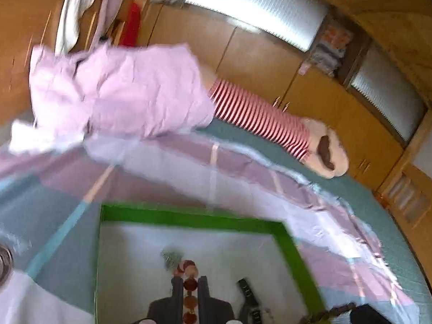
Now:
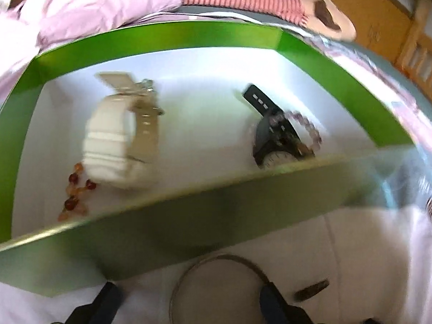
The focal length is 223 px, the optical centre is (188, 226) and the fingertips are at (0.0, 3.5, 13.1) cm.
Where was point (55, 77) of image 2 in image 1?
[118, 220]
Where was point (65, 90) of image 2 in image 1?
[122, 232]
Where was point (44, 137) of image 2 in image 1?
[107, 268]
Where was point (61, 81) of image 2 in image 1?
[122, 225]
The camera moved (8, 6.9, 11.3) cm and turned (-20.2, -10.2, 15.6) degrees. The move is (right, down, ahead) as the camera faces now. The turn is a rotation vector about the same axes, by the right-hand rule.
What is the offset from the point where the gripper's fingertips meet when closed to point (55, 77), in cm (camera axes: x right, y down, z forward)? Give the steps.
Match in image 1: (118, 220)
Lens distortion: too large to triangulate
Depth ≈ 15.4 cm
Right of the camera ≈ -13.4 cm
Down from the camera ≈ -14.9 cm
From the fingertips = (right, down, depth) - fingertips = (-13.4, -14.9, 15.4) - (0.0, 3.5, 13.1) = (-13.4, -18.4, 2.3) cm
Between the fingers? no
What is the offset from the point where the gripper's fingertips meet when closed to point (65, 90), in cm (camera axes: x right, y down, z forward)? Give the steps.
Match in image 1: (122, 232)
Lens distortion: too large to triangulate
Depth ≈ 17.1 cm
Right of the camera ≈ -12.7 cm
Down from the camera ≈ -14.1 cm
From the fingertips = (right, down, depth) - fingertips = (-12.7, -14.1, 17.1) - (0.0, 3.5, 13.1) = (-12.7, -17.6, 4.0) cm
Between the fingers? no
